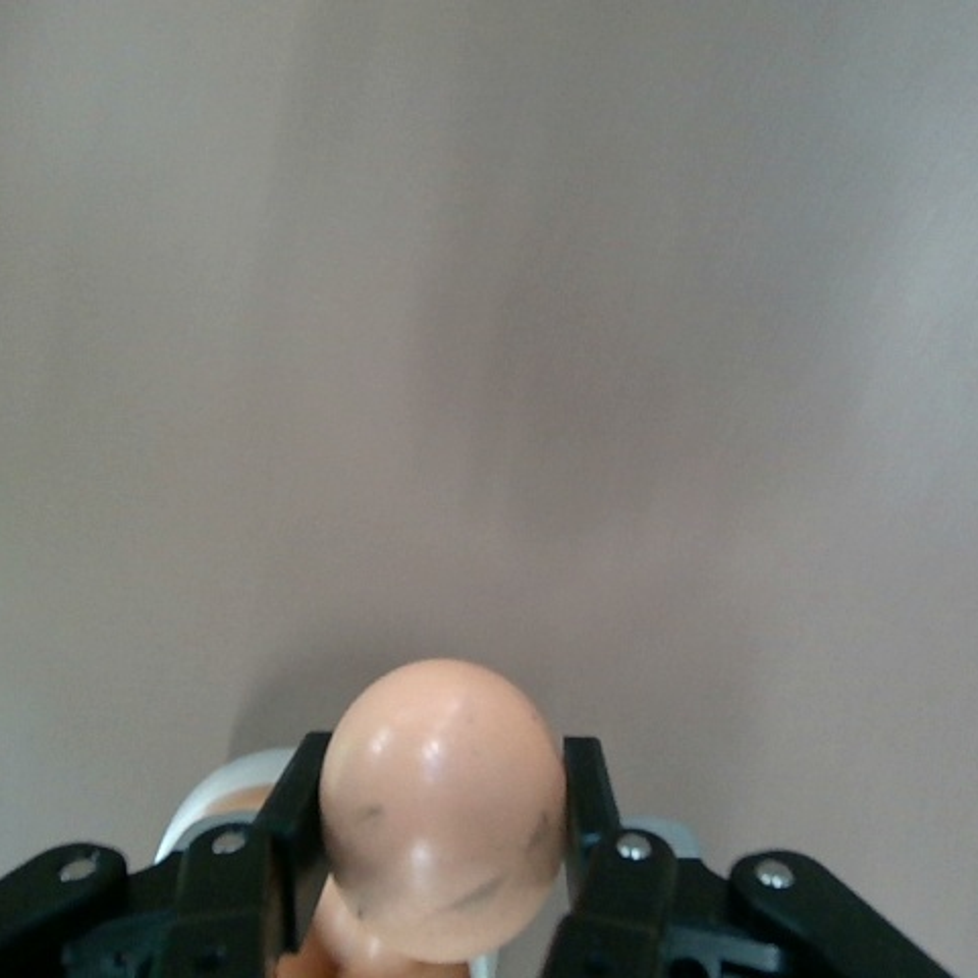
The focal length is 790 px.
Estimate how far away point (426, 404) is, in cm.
27.2
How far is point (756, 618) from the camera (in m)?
0.234
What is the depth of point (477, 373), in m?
0.266
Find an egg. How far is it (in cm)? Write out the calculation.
Location: (443, 793)
Edge pixels: (322, 811), (563, 811)
Apparent size = 563 - 322 = 241 px
True size ≈ 4.0 cm
Distance = focal length · true size / apparent size = 790 · 4.0 / 241 = 13.1 cm
